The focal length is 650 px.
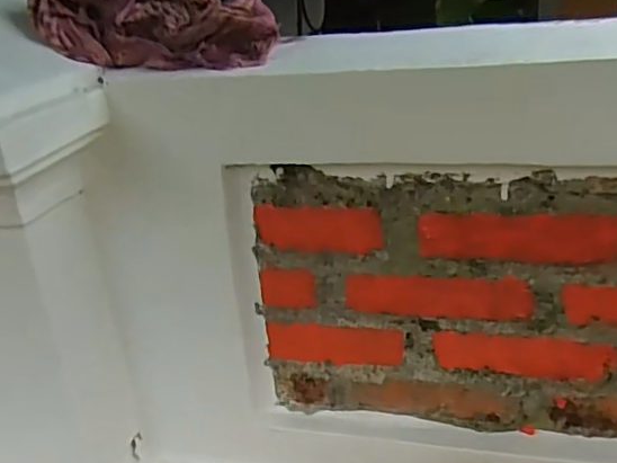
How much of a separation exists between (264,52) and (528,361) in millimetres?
342

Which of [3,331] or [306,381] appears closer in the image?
[306,381]

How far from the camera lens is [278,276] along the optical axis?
0.596 meters

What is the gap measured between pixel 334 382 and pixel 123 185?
0.879 feet

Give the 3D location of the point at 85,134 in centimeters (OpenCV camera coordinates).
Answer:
(-17.3, -7.5, 50.5)

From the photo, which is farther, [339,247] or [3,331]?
[3,331]

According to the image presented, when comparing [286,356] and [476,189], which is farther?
[286,356]

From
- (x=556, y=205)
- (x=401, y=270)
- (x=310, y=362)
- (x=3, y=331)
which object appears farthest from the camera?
(x=3, y=331)

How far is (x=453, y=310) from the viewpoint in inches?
21.75

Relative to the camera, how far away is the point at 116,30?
0.552 meters

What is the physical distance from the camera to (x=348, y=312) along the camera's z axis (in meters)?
0.586

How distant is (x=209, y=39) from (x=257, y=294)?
0.227 meters

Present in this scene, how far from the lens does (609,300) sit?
508 millimetres

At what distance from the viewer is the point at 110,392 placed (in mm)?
658

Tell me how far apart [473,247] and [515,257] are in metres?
0.033

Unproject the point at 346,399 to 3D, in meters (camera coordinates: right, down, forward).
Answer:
(0.037, 0.163, 0.622)

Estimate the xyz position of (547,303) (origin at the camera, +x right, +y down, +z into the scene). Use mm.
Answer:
(196, 59, 529)

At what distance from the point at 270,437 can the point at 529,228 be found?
1.098 feet

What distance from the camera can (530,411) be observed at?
0.575 m

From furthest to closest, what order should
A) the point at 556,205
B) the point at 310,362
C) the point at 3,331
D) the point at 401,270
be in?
the point at 3,331
the point at 310,362
the point at 401,270
the point at 556,205

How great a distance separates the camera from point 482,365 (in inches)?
22.38

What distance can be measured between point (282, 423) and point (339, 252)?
0.198m

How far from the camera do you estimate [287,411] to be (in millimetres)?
641
